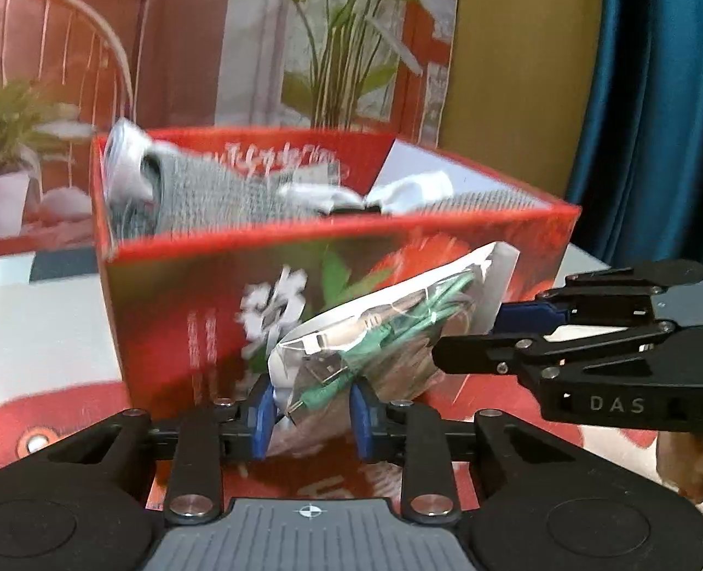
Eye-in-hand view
Find the depth of the tablecloth at pixel [17, 345].
21.4 cm

Tell me the distance from the camera to point [344, 265].
15.2 cm

Find which of point [392, 422] and point [27, 413] lies farther from the camera.
point [27, 413]

Point [173, 362] or point [188, 84], which one's closer?
point [173, 362]

Compute the depth of point [524, 212] in camera coordinates.
20.8 cm

I want to know how far point [344, 265] is from the tablecloth at pixel [17, 345].
24.4 cm

